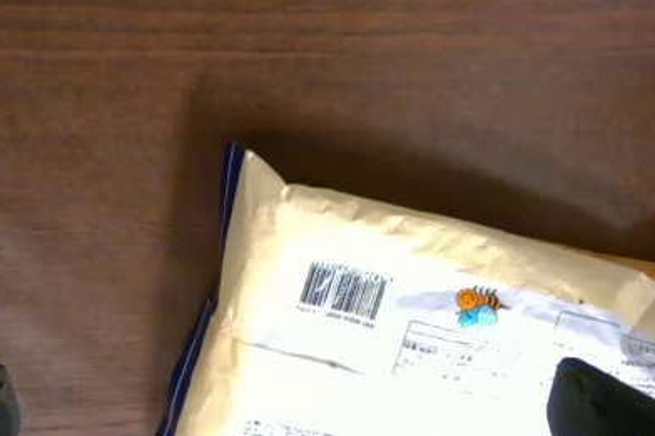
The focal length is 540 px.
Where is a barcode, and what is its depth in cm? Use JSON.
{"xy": [346, 289], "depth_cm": 17.2}
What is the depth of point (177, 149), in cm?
18.9
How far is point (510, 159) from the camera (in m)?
0.195
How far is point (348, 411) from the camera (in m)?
0.187
